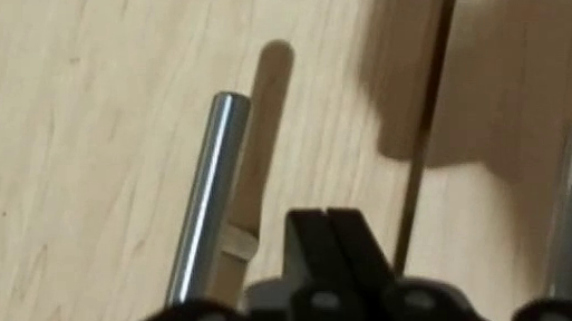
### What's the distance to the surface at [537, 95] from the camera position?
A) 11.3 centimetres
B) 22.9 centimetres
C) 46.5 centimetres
B) 22.9 centimetres

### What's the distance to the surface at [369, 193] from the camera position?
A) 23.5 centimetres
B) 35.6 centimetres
A) 23.5 centimetres

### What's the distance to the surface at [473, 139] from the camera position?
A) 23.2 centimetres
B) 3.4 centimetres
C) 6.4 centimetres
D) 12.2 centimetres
A) 23.2 centimetres

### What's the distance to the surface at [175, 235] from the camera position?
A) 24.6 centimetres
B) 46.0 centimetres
A) 24.6 centimetres

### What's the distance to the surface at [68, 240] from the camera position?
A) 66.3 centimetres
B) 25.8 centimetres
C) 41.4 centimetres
B) 25.8 centimetres

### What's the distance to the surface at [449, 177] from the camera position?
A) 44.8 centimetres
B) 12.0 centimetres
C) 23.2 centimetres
C) 23.2 centimetres

